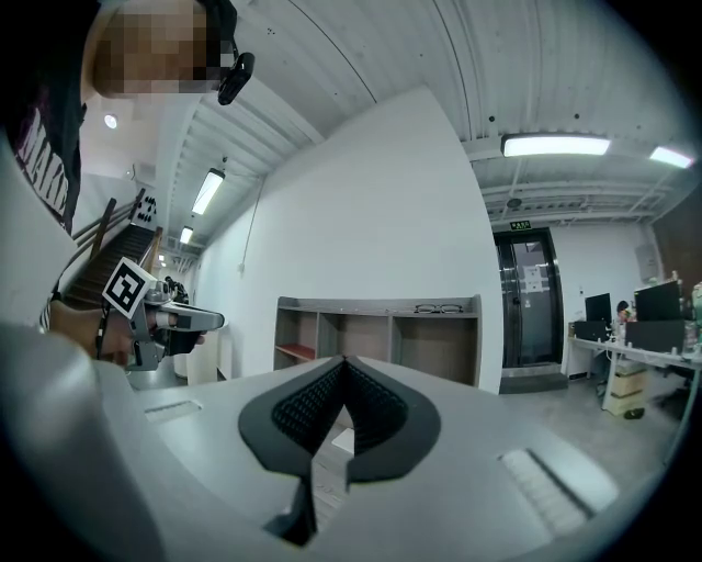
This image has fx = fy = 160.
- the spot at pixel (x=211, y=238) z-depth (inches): 128.2
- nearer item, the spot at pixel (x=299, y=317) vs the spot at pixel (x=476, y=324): spot at pixel (x=476, y=324)
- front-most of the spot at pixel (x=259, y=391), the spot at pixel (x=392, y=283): spot at pixel (x=259, y=391)
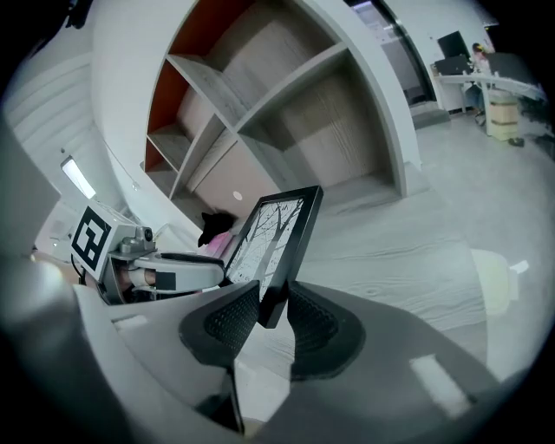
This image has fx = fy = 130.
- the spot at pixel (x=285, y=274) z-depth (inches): 4.2
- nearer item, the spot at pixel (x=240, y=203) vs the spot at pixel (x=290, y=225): spot at pixel (x=290, y=225)
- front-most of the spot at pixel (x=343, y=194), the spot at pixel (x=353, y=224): spot at pixel (x=353, y=224)
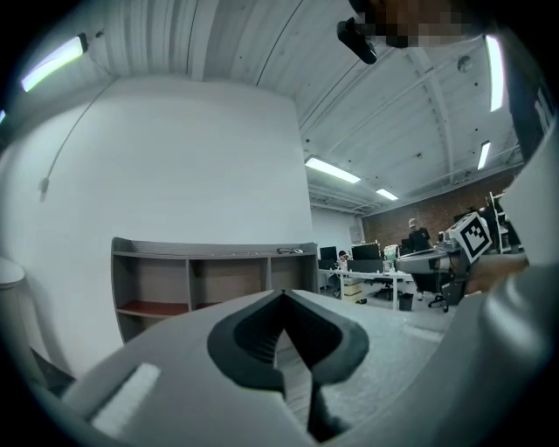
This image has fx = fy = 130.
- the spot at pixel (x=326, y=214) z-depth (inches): 165.4
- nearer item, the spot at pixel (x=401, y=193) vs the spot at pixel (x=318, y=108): spot at pixel (x=318, y=108)
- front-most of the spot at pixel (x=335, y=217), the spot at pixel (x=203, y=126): spot at pixel (x=203, y=126)
